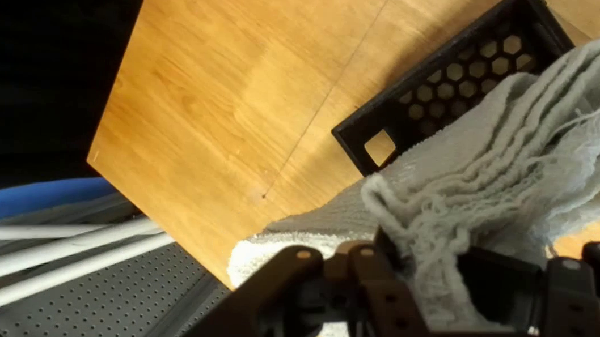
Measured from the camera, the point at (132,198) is 58.0 centimeters away.
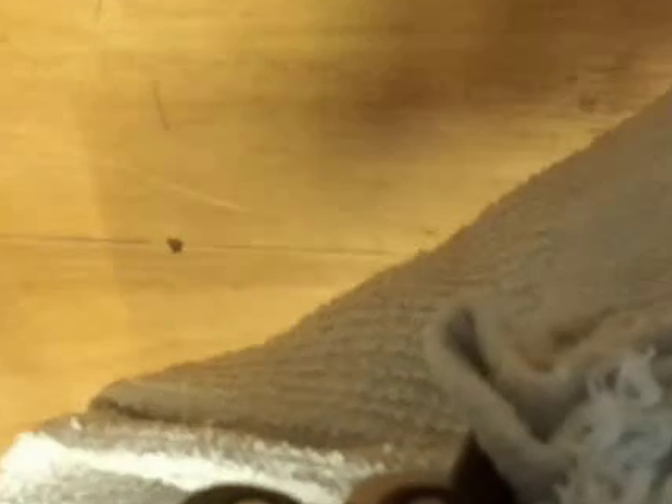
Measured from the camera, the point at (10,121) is 32.5 centimeters away.
